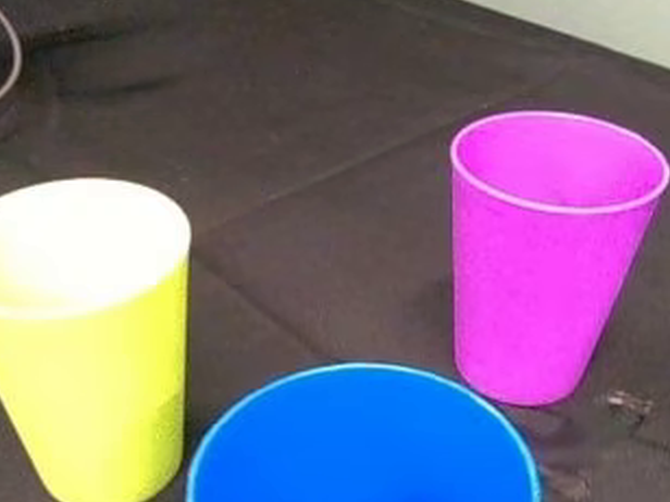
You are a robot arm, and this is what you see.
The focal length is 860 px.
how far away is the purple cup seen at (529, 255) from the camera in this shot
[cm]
roughly 24.4 cm
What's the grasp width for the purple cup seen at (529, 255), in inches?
roughly 2.1 in
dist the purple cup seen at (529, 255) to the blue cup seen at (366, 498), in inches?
roughly 3.6 in
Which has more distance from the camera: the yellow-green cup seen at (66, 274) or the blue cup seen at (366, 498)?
the yellow-green cup
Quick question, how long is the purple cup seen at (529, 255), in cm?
roughly 9.5 cm
